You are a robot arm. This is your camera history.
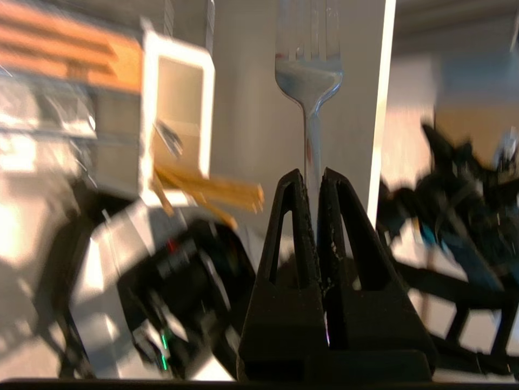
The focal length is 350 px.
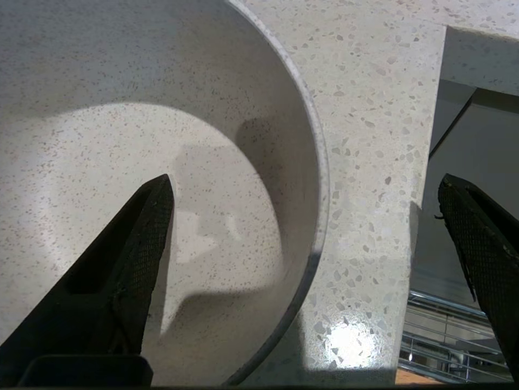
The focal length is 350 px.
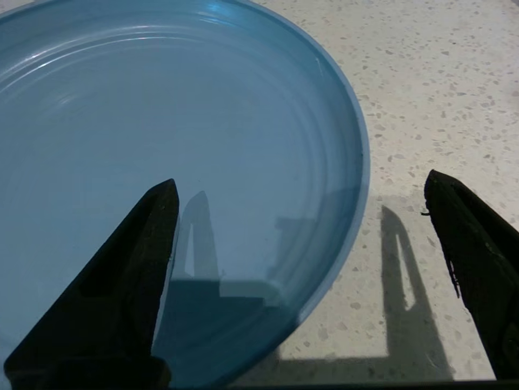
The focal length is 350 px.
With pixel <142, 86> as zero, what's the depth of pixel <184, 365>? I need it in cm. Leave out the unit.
-6.1
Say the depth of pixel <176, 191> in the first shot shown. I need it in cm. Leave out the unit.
40.4
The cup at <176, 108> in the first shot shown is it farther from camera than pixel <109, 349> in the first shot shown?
no
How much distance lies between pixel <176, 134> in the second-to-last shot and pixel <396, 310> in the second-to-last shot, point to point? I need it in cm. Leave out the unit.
12.2
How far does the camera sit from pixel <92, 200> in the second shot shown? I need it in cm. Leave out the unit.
15.9
